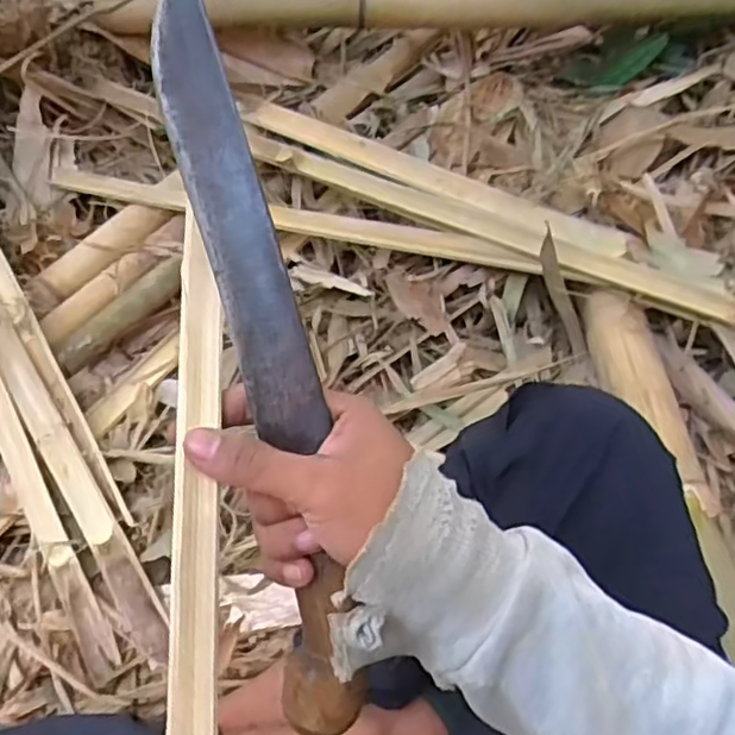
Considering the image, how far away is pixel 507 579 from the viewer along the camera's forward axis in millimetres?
292

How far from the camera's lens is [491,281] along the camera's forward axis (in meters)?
0.771

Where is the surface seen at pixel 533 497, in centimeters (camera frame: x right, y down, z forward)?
(10.9, 8.6, 48.1)

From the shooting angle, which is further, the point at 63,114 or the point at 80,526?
the point at 63,114

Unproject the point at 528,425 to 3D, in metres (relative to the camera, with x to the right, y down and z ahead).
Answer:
(0.112, 0.040, 0.506)

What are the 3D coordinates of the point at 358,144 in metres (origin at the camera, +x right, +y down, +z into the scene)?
(-0.011, -0.274, 0.868)

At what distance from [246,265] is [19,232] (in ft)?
2.085

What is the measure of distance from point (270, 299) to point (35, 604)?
1.610ft

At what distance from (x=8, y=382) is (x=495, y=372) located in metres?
0.504

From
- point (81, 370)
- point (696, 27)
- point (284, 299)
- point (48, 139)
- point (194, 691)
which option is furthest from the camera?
point (696, 27)

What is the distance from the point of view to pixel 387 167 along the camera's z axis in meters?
0.839

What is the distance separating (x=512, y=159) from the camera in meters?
0.937

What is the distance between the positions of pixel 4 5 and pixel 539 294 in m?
0.725

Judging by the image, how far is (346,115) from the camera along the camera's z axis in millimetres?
943

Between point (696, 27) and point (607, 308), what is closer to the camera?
point (607, 308)

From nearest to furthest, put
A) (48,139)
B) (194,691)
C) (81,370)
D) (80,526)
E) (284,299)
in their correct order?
(194,691) → (284,299) → (80,526) → (81,370) → (48,139)

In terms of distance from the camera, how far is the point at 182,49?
1.019 feet

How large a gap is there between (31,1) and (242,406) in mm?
774

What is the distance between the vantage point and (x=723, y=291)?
0.711 meters

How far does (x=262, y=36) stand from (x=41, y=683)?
0.857 metres

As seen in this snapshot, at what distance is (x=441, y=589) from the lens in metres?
0.294

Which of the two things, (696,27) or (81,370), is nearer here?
(81,370)

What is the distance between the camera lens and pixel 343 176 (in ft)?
2.707
